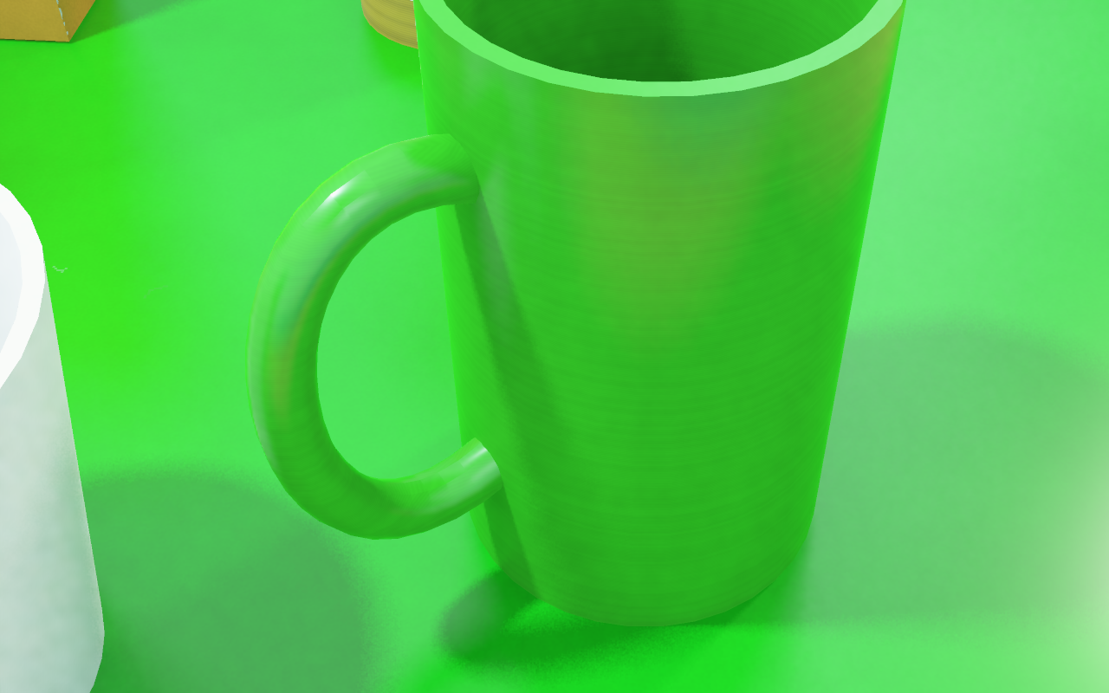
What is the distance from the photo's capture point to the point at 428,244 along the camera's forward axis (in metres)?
0.320

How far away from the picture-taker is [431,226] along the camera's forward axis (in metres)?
0.325

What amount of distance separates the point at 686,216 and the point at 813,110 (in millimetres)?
21

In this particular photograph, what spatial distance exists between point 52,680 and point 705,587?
10.9 cm

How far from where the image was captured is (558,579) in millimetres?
243

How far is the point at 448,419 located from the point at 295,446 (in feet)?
0.277

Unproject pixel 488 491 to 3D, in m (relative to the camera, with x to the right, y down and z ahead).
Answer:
(-0.011, 0.025, 0.234)

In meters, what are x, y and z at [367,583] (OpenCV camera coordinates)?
(-0.034, 0.044, 0.254)

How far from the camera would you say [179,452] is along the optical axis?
0.278 m

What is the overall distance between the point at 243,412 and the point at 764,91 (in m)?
0.154

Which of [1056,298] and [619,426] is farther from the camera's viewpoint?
[1056,298]

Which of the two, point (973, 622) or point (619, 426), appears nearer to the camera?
point (619, 426)

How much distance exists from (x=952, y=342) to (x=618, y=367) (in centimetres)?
12.1

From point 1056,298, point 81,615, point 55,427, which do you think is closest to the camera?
point 55,427

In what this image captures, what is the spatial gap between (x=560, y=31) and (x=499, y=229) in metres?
0.054

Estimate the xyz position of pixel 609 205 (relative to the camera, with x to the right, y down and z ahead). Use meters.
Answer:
(0.007, -0.018, 0.178)

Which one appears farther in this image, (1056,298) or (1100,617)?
(1056,298)

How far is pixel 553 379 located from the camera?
20.6 cm

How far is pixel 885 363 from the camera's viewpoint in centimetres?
29.0

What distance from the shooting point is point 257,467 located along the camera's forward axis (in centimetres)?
27.4

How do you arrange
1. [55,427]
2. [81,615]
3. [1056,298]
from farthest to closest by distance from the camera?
[1056,298] > [81,615] > [55,427]

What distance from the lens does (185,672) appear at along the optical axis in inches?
9.53

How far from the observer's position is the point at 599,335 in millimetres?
196
